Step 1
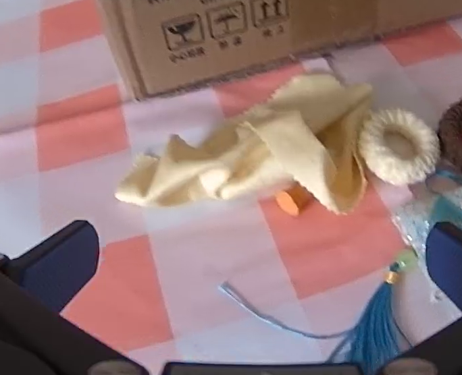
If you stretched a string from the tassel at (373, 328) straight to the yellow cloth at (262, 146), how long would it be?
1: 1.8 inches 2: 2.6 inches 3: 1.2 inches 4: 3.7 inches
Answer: 4: 3.7 inches
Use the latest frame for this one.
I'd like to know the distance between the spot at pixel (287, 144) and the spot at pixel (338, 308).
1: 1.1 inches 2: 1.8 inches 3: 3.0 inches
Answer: 3: 3.0 inches
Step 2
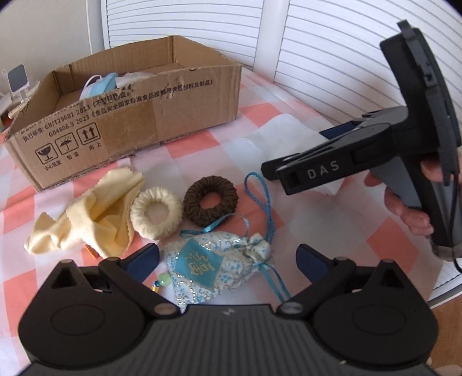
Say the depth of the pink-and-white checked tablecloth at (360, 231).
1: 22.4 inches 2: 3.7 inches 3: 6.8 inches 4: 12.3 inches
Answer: 3: 6.8 inches
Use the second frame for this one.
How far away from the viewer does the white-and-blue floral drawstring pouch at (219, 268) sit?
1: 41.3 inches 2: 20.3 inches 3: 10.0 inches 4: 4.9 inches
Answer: 4: 4.9 inches
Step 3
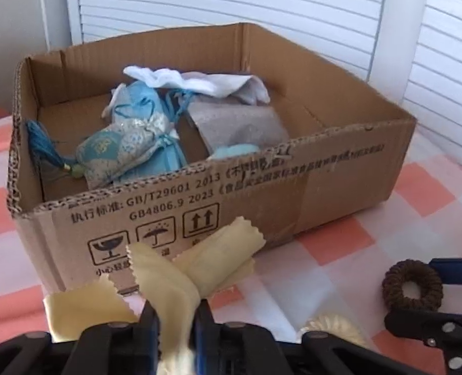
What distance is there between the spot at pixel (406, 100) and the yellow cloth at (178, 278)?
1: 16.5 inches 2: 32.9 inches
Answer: 1: 16.5 inches
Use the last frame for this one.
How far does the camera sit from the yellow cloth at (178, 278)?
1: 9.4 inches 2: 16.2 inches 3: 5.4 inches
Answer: 3: 5.4 inches
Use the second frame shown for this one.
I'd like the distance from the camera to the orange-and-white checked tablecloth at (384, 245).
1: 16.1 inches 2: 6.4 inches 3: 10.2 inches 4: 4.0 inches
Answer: 2: 6.4 inches
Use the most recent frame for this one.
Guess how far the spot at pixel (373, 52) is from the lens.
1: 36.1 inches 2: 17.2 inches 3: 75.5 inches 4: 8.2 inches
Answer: 2: 17.2 inches
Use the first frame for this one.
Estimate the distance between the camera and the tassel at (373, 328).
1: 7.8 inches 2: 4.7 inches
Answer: 1: 7.8 inches
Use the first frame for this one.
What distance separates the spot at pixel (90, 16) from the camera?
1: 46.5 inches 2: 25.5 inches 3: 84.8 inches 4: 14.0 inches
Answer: 4: 14.0 inches
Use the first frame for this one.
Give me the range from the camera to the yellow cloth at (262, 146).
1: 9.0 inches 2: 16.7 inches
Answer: 1: 9.0 inches
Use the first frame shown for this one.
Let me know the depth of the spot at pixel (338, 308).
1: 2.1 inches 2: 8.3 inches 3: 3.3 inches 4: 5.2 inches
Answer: 2: 8.3 inches
